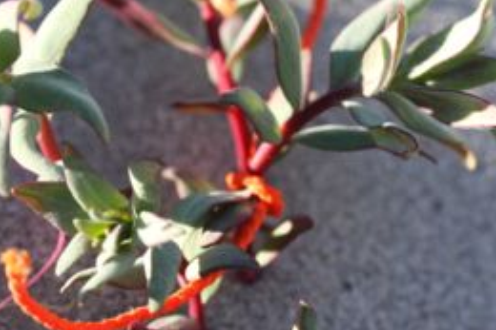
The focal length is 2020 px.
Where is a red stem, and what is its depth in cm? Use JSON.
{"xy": [226, 84], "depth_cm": 40.5}
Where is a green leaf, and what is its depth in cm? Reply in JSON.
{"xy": [380, 14], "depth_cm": 38.2}
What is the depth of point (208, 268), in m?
0.362
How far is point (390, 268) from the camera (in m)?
0.418
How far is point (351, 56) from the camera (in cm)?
38.1
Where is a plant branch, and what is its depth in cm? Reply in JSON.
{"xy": [296, 126], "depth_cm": 38.2}
